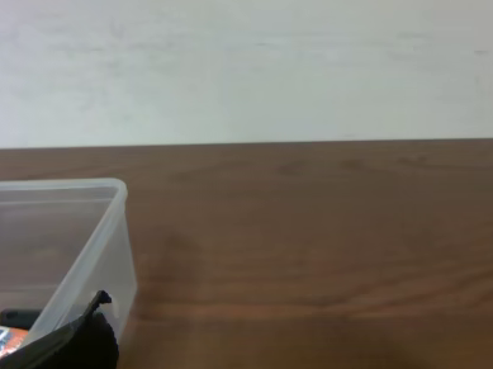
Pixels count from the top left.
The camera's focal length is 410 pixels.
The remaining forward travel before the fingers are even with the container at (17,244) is 208 millimeters.
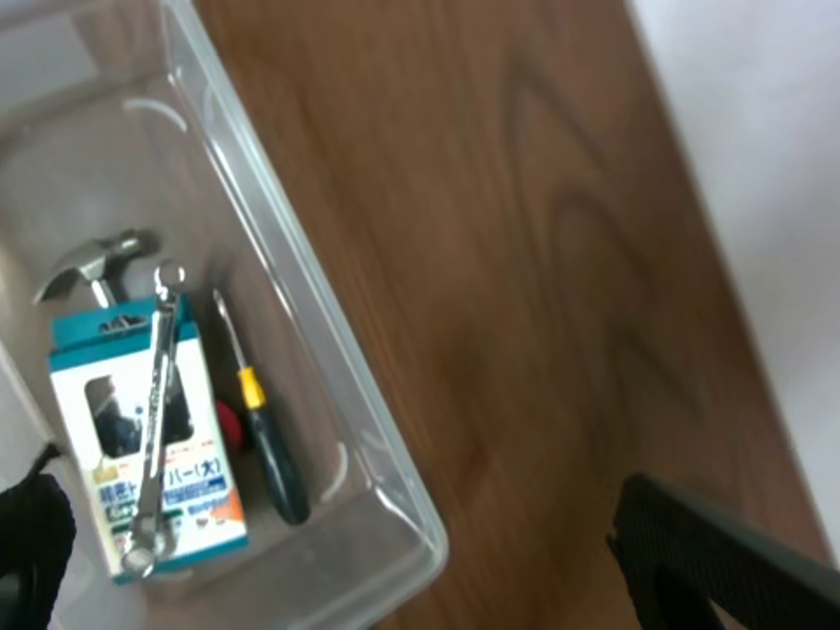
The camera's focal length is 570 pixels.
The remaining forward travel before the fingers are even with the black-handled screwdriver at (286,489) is 196 millimeters.
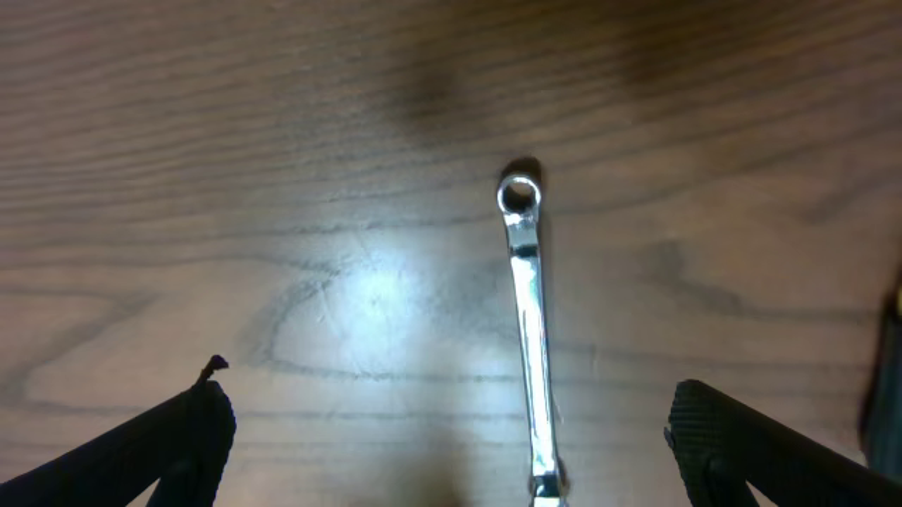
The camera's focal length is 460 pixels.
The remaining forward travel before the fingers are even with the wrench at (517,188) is 87 millimeters.
